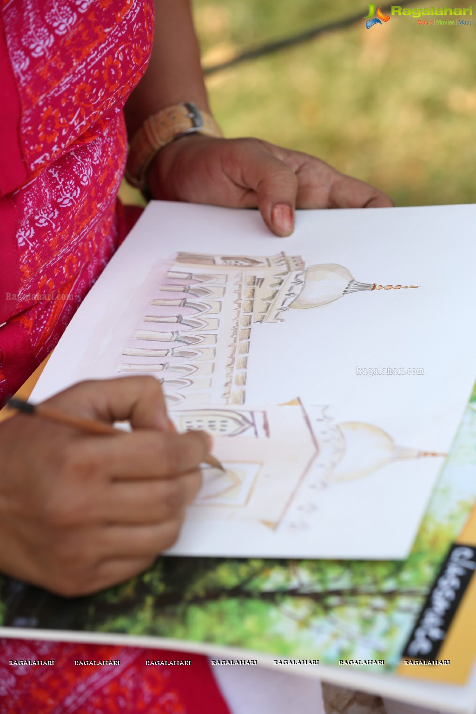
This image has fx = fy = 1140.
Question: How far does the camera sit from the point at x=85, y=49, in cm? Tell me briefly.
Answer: The point at x=85, y=49 sits 79.9 cm from the camera.

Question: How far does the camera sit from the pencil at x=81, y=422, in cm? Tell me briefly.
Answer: The pencil at x=81, y=422 sits 63.9 cm from the camera.

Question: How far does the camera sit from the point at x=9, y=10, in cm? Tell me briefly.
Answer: The point at x=9, y=10 sits 74.8 cm from the camera.

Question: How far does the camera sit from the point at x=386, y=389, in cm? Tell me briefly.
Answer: The point at x=386, y=389 sits 73.9 cm from the camera.

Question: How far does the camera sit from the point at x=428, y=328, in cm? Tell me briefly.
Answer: The point at x=428, y=328 sits 79.0 cm from the camera.

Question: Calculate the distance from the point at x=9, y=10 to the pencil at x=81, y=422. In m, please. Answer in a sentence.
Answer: The actual distance between the point at x=9, y=10 and the pencil at x=81, y=422 is close to 0.291 m.

